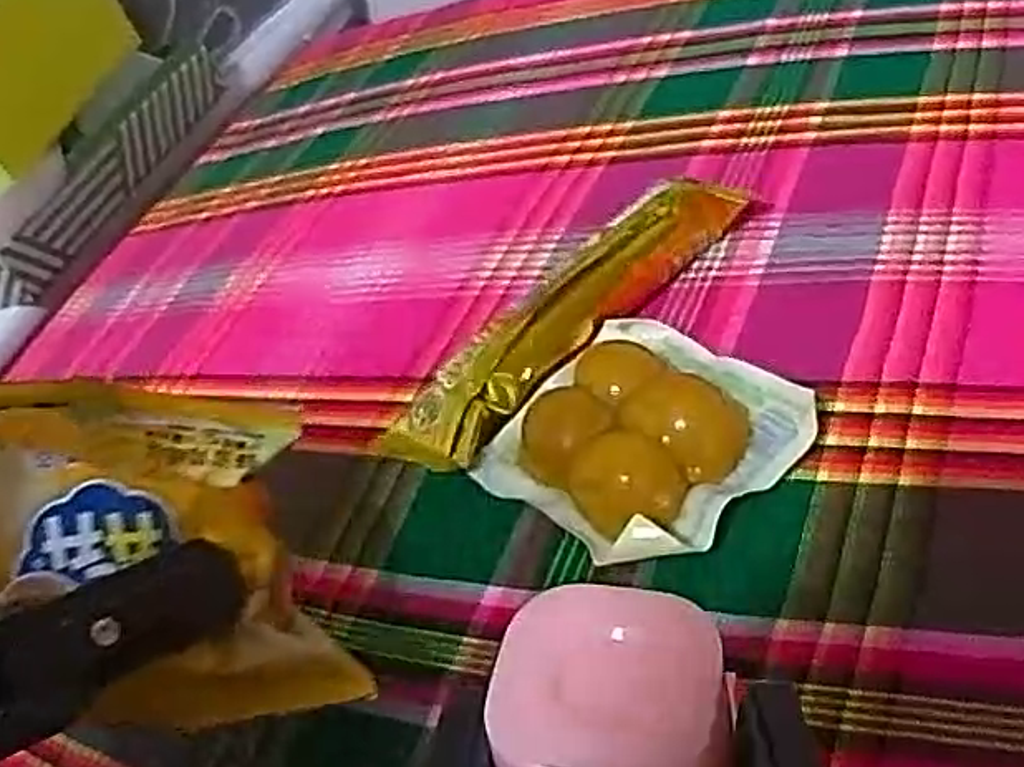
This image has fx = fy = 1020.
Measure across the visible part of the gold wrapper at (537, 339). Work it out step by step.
Physical span ~ 12.1 cm
Edge pixels: (406, 460), (708, 184)
Span in the image = sqrt((708 - 406)**2 + (460 - 184)**2) = 409 px
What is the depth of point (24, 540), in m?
0.181
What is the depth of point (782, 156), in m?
0.327
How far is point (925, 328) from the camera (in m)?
0.252
